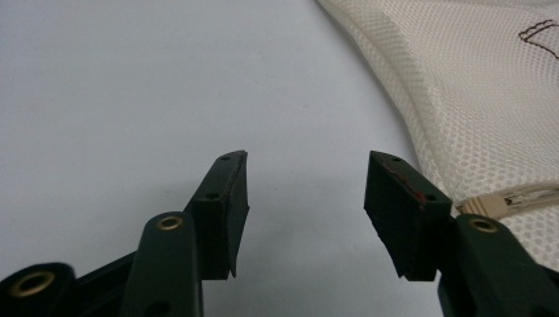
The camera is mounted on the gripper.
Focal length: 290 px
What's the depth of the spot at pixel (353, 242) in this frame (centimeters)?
12.8 centimeters
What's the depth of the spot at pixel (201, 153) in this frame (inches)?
5.7 inches
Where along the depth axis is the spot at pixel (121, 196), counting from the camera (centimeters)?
12.7 centimeters
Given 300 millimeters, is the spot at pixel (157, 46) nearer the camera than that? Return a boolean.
True
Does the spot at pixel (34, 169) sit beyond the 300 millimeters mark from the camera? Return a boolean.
False
